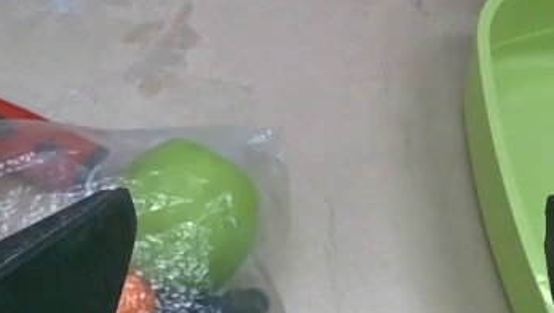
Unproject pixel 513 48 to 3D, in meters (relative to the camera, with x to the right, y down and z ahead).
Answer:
(0.176, -0.080, 0.490)

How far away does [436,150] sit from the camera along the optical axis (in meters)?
0.466

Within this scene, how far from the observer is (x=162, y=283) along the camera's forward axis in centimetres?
33.7

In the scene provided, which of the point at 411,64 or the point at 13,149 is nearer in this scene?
the point at 13,149

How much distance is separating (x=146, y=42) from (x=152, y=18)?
19 mm

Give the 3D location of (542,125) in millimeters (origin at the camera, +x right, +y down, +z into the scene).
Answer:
(196, -23, 489)

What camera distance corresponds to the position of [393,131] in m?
0.466

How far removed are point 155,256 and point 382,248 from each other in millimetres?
156

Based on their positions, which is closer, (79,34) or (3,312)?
(3,312)

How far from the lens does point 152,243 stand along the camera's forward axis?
0.338 metres

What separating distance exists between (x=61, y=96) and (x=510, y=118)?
0.995 feet

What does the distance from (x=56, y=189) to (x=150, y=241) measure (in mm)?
67

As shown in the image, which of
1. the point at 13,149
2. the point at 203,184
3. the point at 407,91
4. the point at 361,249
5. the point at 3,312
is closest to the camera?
the point at 3,312

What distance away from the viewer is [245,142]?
43.8 centimetres

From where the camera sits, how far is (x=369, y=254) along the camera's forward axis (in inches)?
16.97

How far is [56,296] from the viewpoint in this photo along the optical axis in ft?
0.387

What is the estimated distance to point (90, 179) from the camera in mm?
391

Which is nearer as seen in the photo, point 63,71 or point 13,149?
point 13,149

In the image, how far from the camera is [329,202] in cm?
44.0

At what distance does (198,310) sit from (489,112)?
194 millimetres

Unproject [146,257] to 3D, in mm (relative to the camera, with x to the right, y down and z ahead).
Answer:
(-59, 46, 337)

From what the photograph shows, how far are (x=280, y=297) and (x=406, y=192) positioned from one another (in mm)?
108

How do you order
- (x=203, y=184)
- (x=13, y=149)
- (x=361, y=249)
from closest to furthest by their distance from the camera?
1. (x=203, y=184)
2. (x=13, y=149)
3. (x=361, y=249)
